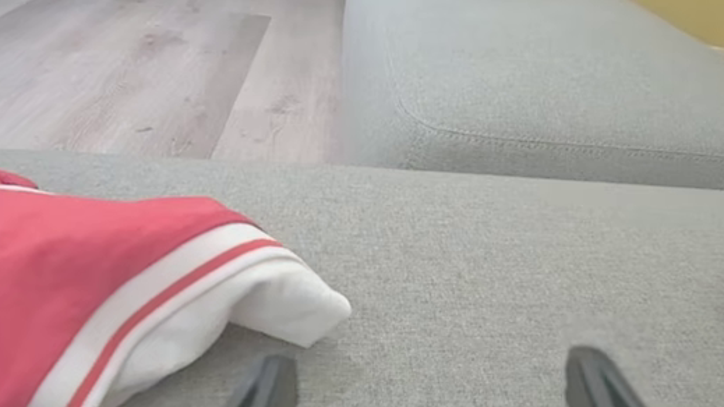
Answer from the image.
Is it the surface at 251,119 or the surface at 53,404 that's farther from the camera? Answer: The surface at 251,119.
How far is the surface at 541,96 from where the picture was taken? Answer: About 28.1 inches.
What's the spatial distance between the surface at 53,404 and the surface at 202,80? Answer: About 65.7 inches.
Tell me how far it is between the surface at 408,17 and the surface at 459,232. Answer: About 26.3 inches.
